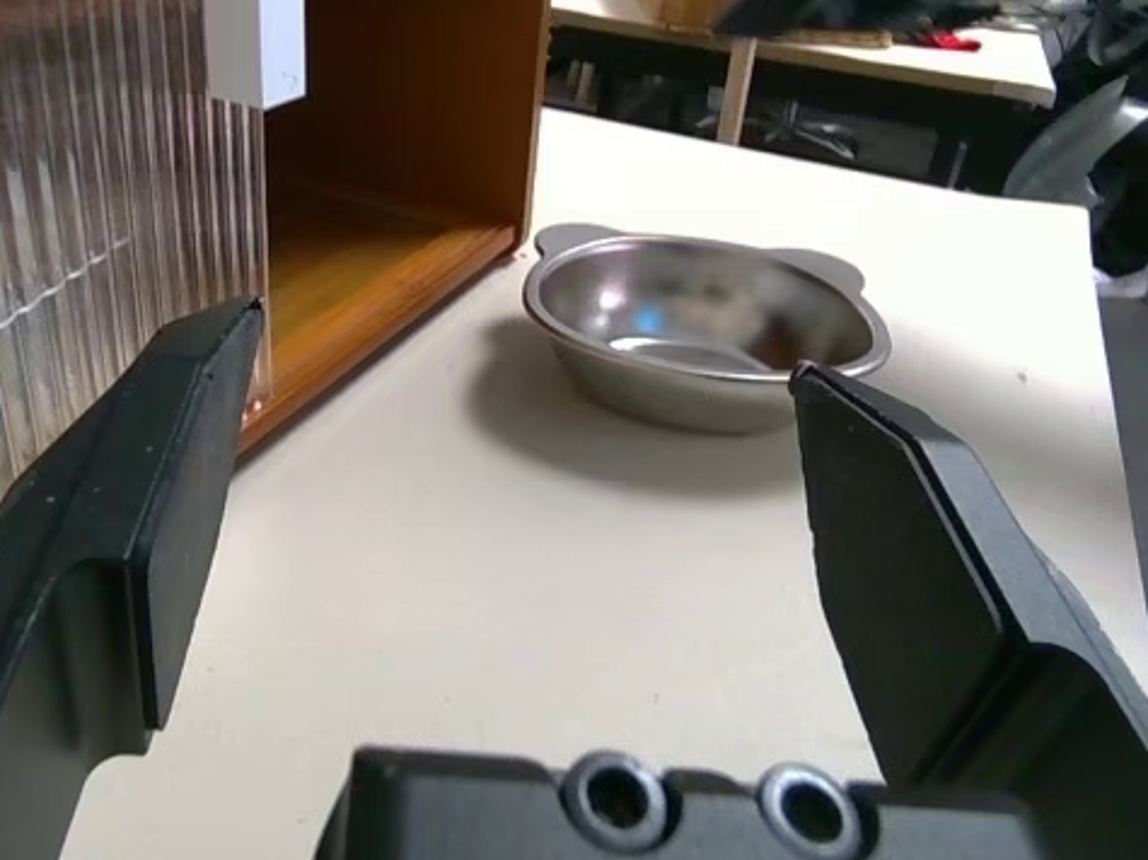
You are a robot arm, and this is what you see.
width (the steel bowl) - 5.2 inches.
